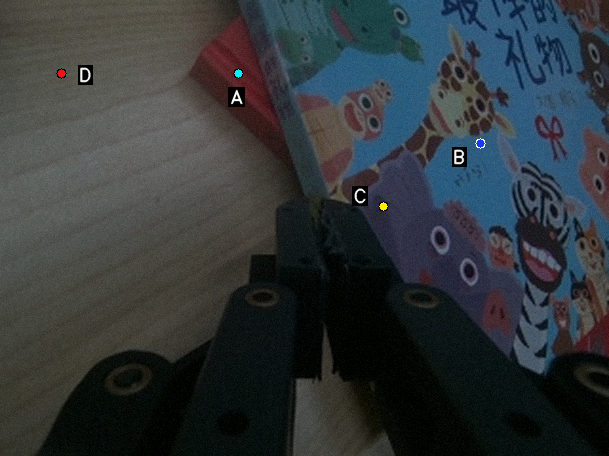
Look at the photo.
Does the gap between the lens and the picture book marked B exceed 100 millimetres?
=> yes
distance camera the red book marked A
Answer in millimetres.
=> The z-distance from the camera to the red book marked A is 116 millimetres.
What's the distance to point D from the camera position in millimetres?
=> The image puts point D at a depth of 98 millimetres.
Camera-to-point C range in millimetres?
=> From where the picture was taken, point C is about 118 millimetres away.
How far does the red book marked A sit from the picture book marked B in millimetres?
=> The actual distance between the picture book marked B and the red book marked A is close to 101 millimetres.
